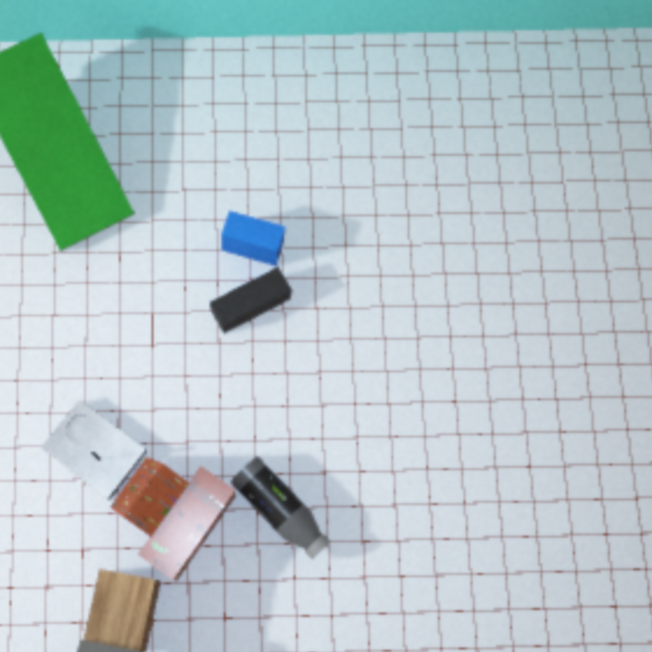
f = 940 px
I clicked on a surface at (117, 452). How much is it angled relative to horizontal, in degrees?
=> 0
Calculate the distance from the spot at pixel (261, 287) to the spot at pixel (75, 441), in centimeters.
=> 29
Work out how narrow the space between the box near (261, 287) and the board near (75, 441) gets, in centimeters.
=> 17
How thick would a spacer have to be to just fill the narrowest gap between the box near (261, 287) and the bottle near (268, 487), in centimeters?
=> 16
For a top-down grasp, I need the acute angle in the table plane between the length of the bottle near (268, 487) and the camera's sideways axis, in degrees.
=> 45
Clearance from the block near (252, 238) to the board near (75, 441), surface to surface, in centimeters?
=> 26
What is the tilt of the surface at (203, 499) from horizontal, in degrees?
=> 0
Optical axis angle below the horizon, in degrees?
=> 73
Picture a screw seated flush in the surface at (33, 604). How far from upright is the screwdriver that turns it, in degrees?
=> 0
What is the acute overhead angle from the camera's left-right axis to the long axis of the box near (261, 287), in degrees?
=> 30
